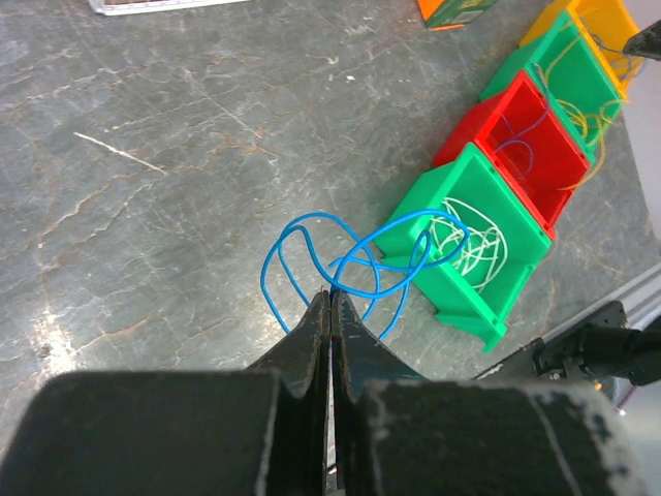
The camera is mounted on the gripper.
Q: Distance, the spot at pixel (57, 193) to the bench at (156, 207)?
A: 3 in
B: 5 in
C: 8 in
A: A
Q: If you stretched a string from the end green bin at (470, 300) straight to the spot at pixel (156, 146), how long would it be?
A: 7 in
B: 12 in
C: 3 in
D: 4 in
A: B
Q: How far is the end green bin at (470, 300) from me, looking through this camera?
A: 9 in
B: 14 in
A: B
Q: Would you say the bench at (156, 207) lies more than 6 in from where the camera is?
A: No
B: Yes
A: B
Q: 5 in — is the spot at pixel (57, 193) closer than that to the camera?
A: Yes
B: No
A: B
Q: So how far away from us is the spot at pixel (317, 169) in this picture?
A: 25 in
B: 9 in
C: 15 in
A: C
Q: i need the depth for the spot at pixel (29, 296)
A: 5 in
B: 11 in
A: B
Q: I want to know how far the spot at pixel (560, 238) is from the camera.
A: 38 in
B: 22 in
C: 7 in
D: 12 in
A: B
